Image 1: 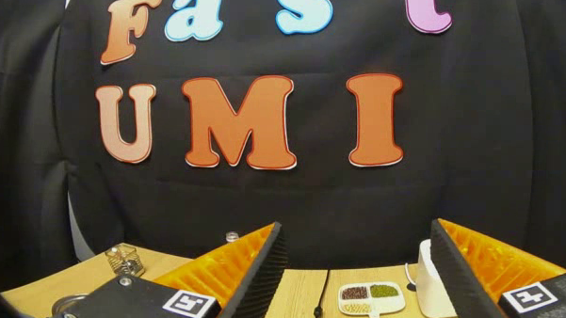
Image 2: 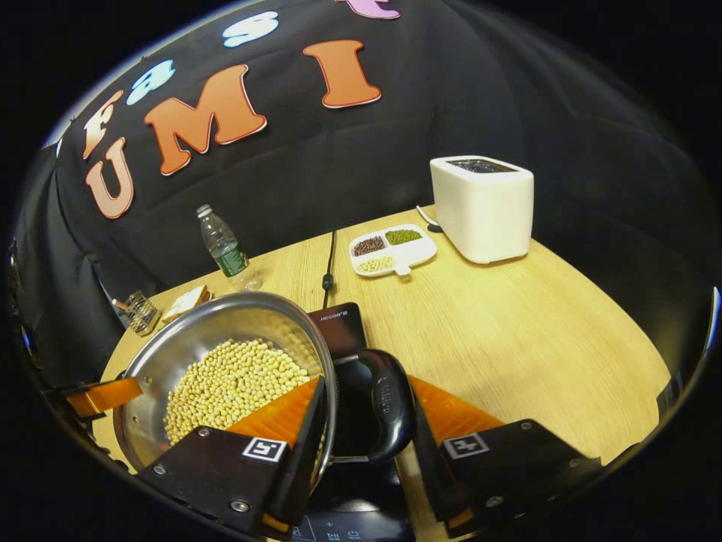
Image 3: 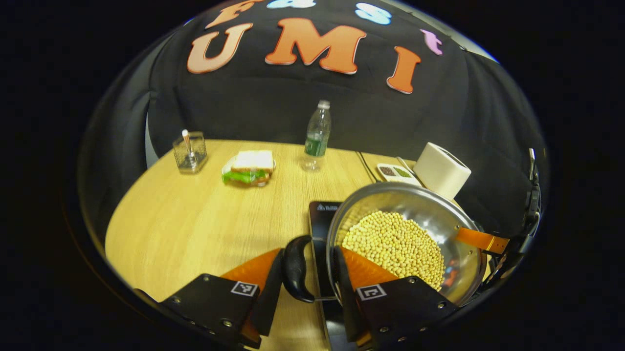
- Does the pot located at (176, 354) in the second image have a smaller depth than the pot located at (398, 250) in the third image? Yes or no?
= No.
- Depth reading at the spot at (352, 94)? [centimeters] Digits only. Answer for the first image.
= 82.0
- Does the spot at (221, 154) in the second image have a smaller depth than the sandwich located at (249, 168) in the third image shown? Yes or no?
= No.
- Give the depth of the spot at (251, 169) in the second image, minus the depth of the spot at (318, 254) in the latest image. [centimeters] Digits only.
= 35.0
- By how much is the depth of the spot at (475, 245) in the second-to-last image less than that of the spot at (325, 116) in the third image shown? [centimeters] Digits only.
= 6.0
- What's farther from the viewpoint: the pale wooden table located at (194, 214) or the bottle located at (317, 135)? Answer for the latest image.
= bottle
